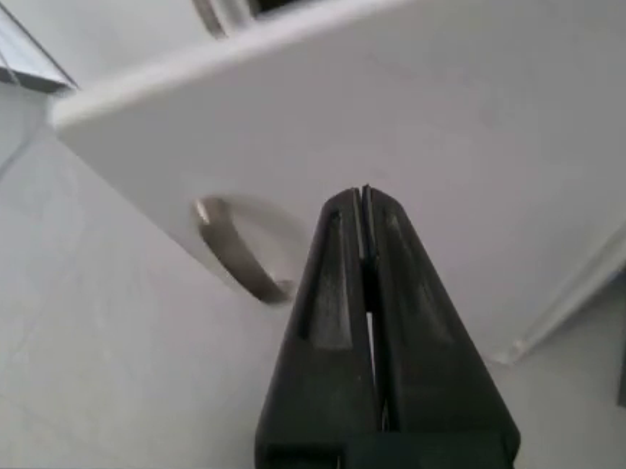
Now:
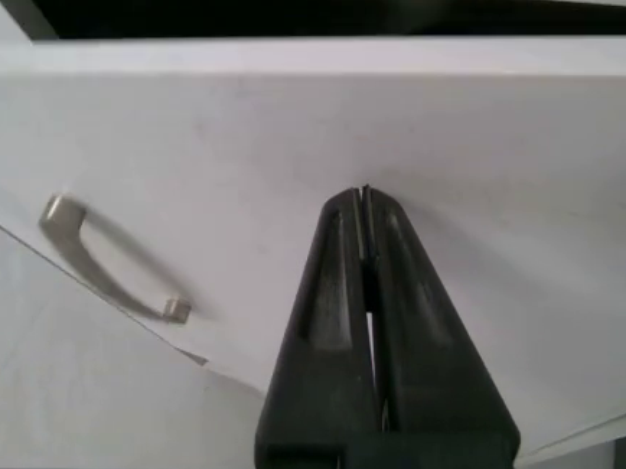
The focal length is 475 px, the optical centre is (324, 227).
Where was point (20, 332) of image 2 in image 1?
[81, 237]
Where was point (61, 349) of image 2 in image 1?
[118, 252]
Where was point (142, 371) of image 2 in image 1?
[191, 271]
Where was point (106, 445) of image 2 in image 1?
[161, 333]
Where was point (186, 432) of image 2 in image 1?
[233, 323]
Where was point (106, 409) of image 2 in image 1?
[160, 303]
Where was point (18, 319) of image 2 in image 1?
[77, 226]
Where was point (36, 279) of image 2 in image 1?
[92, 190]
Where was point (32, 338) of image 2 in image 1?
[91, 242]
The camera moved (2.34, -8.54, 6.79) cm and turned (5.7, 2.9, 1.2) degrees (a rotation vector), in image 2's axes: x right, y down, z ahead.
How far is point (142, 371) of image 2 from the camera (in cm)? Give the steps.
In image 1: (191, 271)
Lens distortion: small
With the camera's turn undone = (191, 271) rotated by (-5.7, -2.9, -1.2) degrees = (164, 323)
Parallax in y = 323 - 371 = -48 px
Pixels from centre = 323 - 227 = 96 px
Depth = (focal length * move down - pixels from centre * move ahead) / parallax = (475 * (-8.54) - 96 * 6.79) / (-48) = (-4056.5 - 651.84) / (-48) = -4708.34 / (-48) = 98.1 cm
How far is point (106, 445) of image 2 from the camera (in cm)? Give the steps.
In image 1: (161, 333)
Lens distortion: small
With the camera's turn undone = (161, 333) rotated by (-5.7, -2.9, -1.2) degrees = (131, 390)
Parallax in y = 390 - 445 = -55 px
Pixels from centre = 390 - 227 = 163 px
Depth = (focal length * move down - pixels from centre * move ahead) / parallax = (475 * (-8.54) - 163 * 6.79) / (-55) = (-4056.5 - 1106.77) / (-55) = -5163.27 / (-55) = 93.9 cm
